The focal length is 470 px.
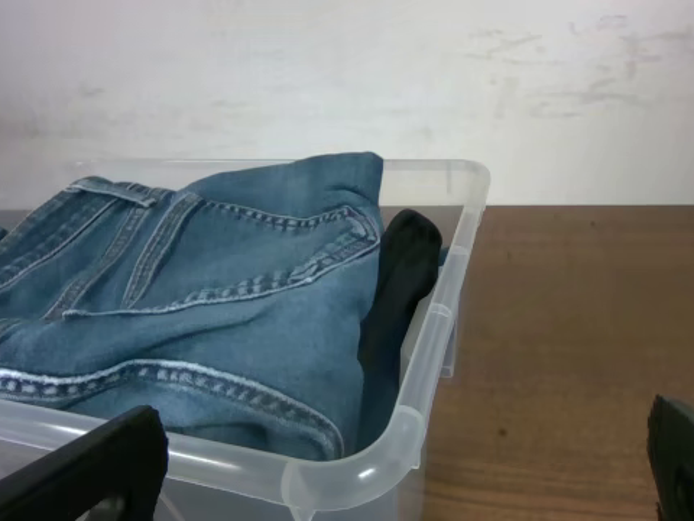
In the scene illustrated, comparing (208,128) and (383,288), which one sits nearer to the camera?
(383,288)

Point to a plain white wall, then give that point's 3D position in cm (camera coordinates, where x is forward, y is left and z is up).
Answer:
(365,87), at (57.2, -2.3, 21.1)

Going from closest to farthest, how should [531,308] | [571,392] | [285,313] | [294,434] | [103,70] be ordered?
[294,434] → [285,313] → [571,392] → [531,308] → [103,70]

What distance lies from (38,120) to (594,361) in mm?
790

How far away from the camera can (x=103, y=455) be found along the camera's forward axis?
3.14 inches

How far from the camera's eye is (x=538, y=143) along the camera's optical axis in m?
0.546

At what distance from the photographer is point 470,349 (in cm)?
36.8

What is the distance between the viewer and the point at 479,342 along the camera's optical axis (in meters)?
0.374

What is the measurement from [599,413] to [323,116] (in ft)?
1.525

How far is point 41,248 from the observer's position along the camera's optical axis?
332 millimetres

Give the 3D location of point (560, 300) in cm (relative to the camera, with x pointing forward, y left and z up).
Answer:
(40.7, -19.3, -3.6)

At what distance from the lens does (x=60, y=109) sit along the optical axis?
69.9 cm

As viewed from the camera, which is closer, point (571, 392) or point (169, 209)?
point (571, 392)

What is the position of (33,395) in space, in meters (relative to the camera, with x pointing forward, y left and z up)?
(0.208, 0.131, -0.057)

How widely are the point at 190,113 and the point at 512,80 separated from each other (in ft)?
1.381

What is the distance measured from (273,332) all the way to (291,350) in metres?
0.013

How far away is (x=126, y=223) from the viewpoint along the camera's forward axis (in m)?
0.359

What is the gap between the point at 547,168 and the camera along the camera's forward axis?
0.558 meters
